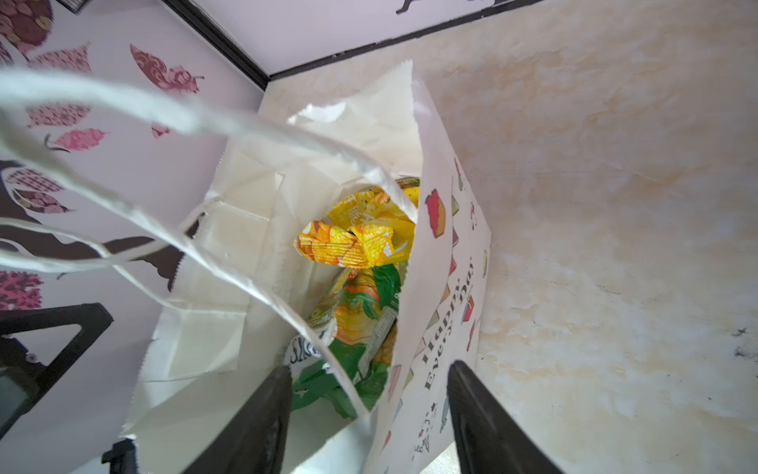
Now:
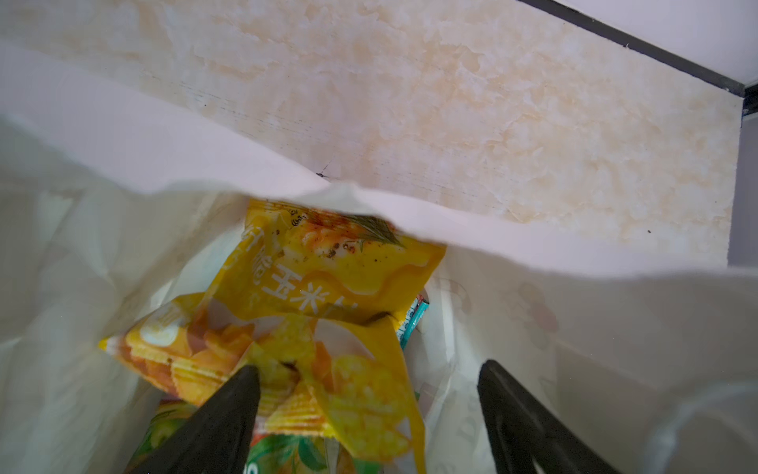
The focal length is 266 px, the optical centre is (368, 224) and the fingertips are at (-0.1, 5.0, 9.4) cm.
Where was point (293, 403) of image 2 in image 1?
[353, 252]
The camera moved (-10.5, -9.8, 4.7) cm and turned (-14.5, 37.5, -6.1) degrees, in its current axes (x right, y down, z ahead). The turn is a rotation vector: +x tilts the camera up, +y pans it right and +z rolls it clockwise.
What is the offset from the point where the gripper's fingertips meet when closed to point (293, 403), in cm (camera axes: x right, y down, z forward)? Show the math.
Match in image 1: (353, 252)
Lens distortion: small
Corrected for the turn = (353, 252) rotated by (14.5, -37.5, 6.1) degrees = (137, 165)
Parallax in y = 165 − 403 = -238 px
Pixels from centre = 165 − 224 = -59 px
Depth = (focal length × move down − pixels from centre × move ahead) ÷ parallax = (266 × (-9.8) − (-59) × 4.7) ÷ (-238) = (-2606.8 − (-277.3)) ÷ (-238) = -2329.5 ÷ (-238) = 9.8 cm
Right of the camera ≈ -2.8 cm
Down from the camera ≈ 6.2 cm
Offset = (right, down, depth) − fingertips = (-2.8, 6.2, 9.8) − (-0.1, 5.0, 9.4) = (-2.7, 1.2, 0.4) cm
Between the fingers? maybe
